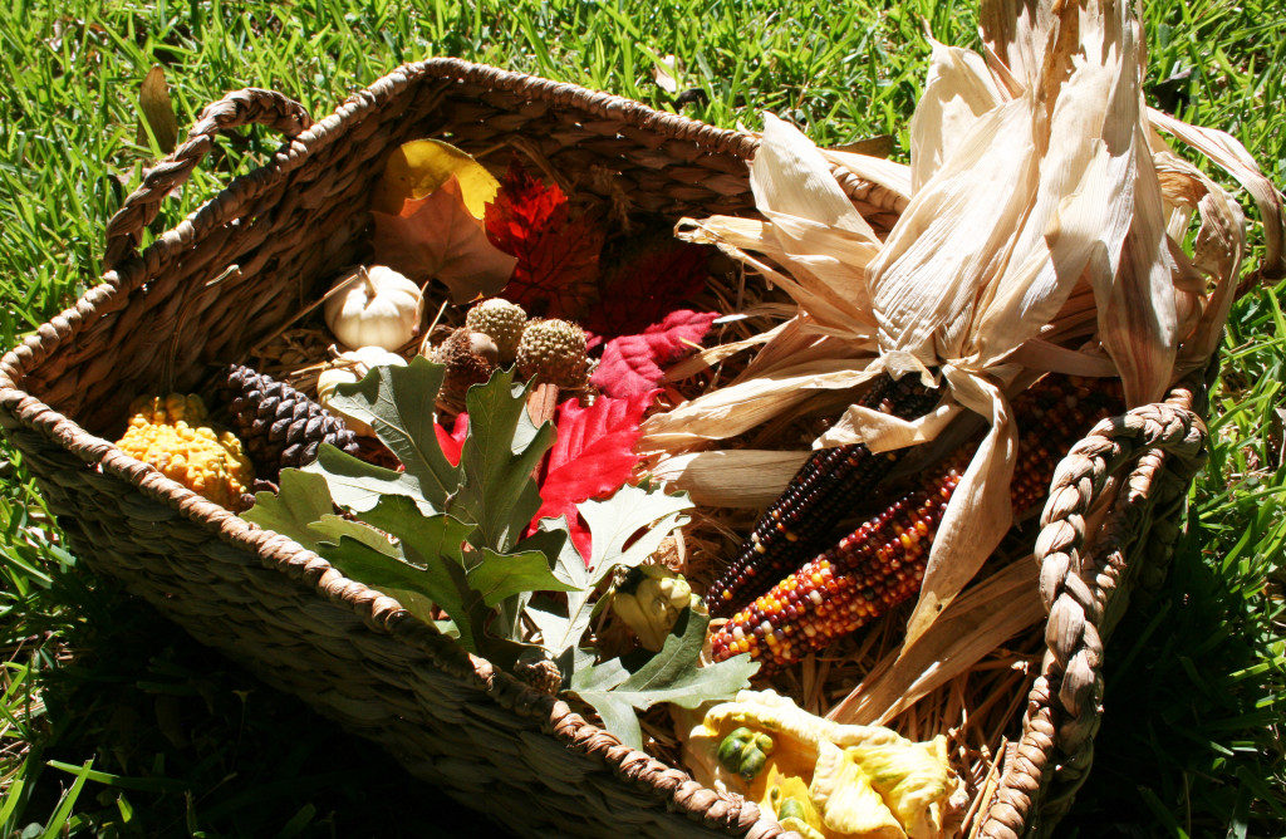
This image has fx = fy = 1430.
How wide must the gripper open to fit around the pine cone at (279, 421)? Side to side, the width of the pine cone at (279, 421) is about 4.1cm.
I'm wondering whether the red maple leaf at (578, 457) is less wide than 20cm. Yes.
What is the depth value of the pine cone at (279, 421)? The camera is separated from the pine cone at (279, 421) by 69.8cm.
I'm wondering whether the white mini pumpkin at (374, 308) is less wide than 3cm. No.
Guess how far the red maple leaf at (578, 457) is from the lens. The distance from the camera to the red maple leaf at (578, 457) is 67.1cm.
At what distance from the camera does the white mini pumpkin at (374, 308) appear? In camera coordinates, the white mini pumpkin at (374, 308) has a depth of 76.1cm.
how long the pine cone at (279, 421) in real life The longest side of the pine cone at (279, 421) is approximately 7.5cm.
